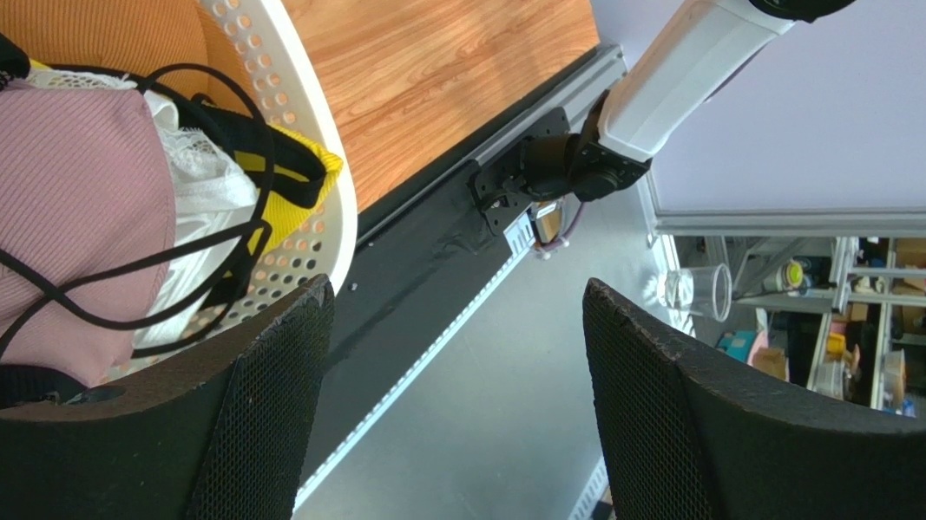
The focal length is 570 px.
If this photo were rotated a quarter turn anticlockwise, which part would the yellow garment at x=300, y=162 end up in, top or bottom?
bottom
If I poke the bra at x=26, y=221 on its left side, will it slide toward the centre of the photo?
yes
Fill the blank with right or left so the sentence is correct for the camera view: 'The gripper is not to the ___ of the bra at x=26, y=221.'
left
